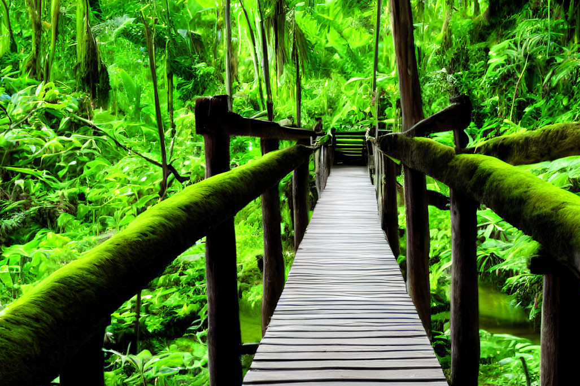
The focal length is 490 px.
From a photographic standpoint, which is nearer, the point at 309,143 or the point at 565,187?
the point at 565,187

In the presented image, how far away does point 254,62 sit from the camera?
6.75m

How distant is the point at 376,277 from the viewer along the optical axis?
3.99m

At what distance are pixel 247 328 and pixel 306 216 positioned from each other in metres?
3.08

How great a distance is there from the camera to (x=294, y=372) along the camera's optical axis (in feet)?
7.47

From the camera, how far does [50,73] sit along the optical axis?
4.97 m

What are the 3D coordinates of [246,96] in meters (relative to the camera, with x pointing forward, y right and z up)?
(10.45, -0.93, 2.06)

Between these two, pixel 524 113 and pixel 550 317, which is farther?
pixel 524 113

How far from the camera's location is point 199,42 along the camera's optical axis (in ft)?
39.5

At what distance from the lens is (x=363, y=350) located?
253 centimetres

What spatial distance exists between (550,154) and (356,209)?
5801 millimetres

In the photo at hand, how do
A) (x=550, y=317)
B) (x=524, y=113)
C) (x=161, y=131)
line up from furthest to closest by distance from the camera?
(x=524, y=113)
(x=161, y=131)
(x=550, y=317)

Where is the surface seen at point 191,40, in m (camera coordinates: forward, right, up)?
(11.41, -2.29, 3.54)

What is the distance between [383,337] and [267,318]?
1929mm

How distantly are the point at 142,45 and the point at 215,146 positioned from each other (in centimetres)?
837

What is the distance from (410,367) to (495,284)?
318 inches

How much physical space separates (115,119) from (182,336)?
3790mm

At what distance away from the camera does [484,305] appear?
8.60 metres

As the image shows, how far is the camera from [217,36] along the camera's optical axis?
863 centimetres

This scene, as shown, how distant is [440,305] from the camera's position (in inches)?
326

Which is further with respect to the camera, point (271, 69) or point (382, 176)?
point (271, 69)

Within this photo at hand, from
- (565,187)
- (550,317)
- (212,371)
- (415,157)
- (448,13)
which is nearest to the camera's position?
(550,317)

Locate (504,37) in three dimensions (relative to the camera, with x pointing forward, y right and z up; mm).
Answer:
(9735, 4242, 3080)
